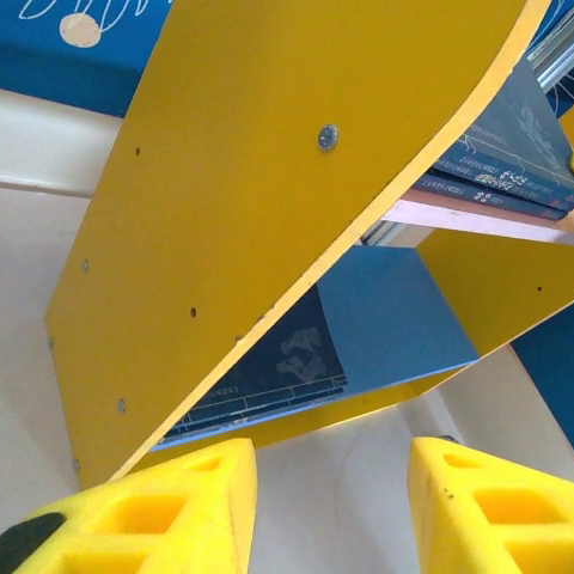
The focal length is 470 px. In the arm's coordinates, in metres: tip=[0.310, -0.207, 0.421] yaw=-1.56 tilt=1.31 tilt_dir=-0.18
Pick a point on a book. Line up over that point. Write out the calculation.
Book: at (513, 150)
Where the gripper would land: below the image
Gap right in the image ≈ 0.086 m
Gap up in the image ≈ 0.165 m
Image right, in the arm's axes = (cos(yaw), sin(yaw)) = (cos(-1.56), sin(-1.56)) = (0.011, -1.000)
Image up, in the arm's axes = (-sin(yaw), cos(yaw)) = (1.000, 0.011)
Move = gap right × image right + gap up × image up = 0.086 × (0.011, -1.000) + 0.165 × (1.000, 0.011) = (0.166, -0.084) m
Goal = tip + move = (0.310, -0.207) + (0.166, -0.084) = (0.476, -0.291) m
Distance to move = √(0.166² + (-0.084)²) = 0.186 m
Lined up already (within 0.02 m)? 0.186 ≥ 0.02, so no
